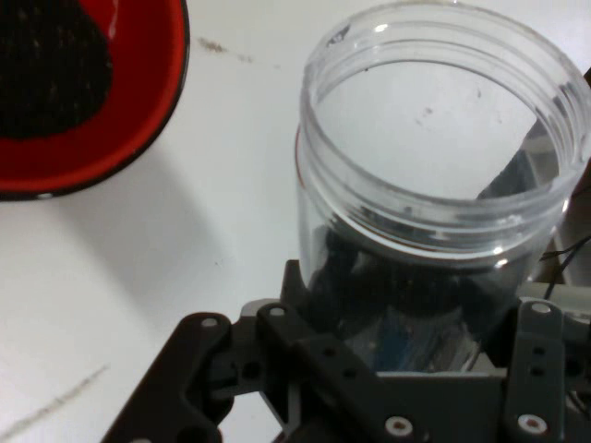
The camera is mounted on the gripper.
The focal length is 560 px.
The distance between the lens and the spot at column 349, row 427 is 9.8 centimetres.
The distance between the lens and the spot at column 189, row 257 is 32.9 centimetres.
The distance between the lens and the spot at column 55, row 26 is 26.5 centimetres.
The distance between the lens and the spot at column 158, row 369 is 12.0 centimetres.
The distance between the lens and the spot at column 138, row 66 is 27.0 centimetres.
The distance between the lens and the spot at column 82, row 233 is 28.9 centimetres.
